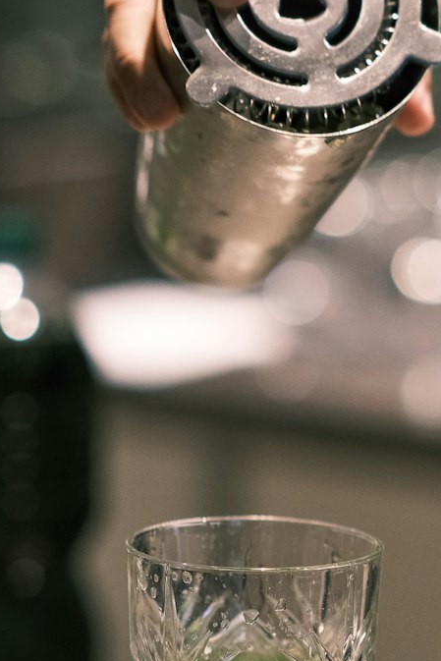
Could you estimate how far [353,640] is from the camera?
23.6 inches

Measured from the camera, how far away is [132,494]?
79.2 inches

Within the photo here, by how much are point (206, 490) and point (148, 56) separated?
4.64 feet

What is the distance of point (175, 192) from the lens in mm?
649

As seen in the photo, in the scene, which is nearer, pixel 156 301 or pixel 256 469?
pixel 256 469

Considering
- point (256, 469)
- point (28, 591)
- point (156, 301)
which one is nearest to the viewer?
point (28, 591)

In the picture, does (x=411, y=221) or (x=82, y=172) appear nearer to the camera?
(x=411, y=221)

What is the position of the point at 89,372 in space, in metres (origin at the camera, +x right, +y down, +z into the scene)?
(-0.09, 0.03, 1.22)

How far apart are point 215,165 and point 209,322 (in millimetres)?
1667

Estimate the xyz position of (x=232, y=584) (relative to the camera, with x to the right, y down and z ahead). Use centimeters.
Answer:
(0, 9, 58)

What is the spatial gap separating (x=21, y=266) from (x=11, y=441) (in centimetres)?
12

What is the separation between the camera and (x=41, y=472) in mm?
1169

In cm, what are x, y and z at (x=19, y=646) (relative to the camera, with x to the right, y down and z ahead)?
(-13, 21, 113)

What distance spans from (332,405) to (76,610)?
75 cm

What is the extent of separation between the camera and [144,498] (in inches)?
79.1

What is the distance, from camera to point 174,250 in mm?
692

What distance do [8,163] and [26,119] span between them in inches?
3.6

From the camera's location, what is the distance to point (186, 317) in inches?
91.3

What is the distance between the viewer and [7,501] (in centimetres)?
117

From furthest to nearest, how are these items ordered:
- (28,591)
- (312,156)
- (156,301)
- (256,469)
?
(156,301) > (256,469) > (28,591) > (312,156)

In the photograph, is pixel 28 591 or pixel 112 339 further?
pixel 112 339

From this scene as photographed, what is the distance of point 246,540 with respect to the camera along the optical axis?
63 cm

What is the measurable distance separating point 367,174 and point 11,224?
4.29ft
